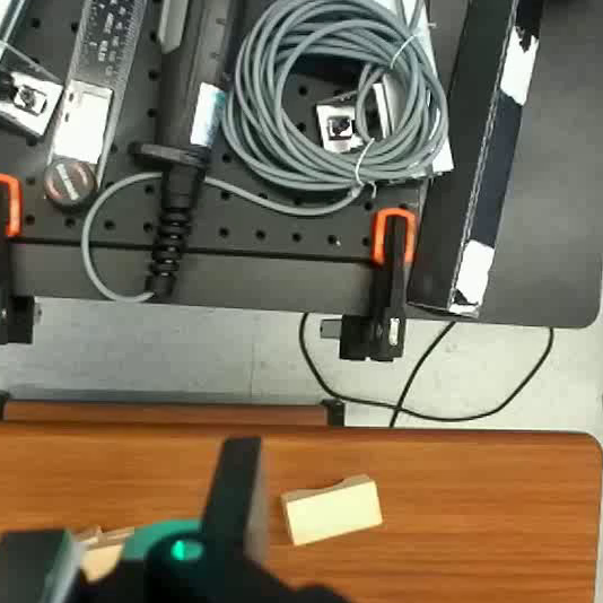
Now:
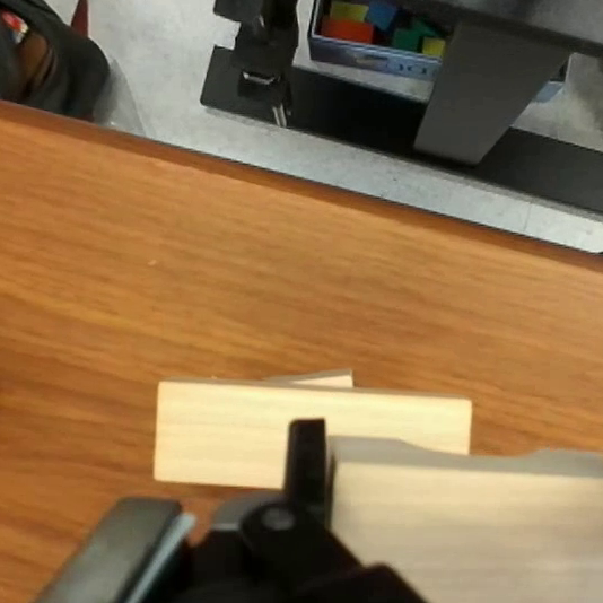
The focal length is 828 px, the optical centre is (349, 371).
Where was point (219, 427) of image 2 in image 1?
hidden
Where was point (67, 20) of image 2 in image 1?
out of view
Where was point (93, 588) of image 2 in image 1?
on the gripper
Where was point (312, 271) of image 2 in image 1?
[69, 475]
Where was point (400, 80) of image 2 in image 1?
hidden
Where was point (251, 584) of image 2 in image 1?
on the gripper
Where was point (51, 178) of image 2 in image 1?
out of view
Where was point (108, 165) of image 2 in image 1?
out of view
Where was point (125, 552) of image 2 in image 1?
on the gripper
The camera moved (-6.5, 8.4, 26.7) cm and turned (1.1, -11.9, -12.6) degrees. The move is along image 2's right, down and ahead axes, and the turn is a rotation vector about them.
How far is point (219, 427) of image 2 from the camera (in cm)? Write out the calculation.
Match in image 1: hidden, so can't triangulate
Estimated depth ≈ 23.5 cm
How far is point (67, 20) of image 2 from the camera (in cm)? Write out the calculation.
Match in image 1: out of view, so can't triangulate
Estimated depth ≈ 101.1 cm
